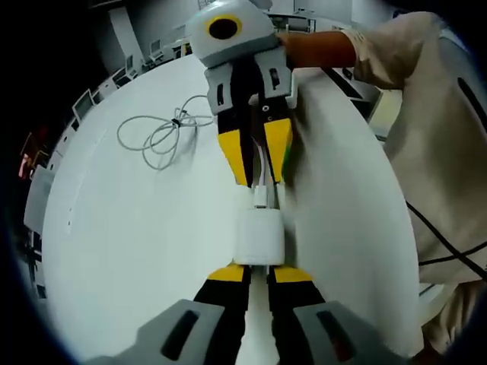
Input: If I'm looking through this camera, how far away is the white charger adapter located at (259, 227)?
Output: 10.4 centimeters
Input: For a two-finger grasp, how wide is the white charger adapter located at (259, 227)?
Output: 3.1 centimeters
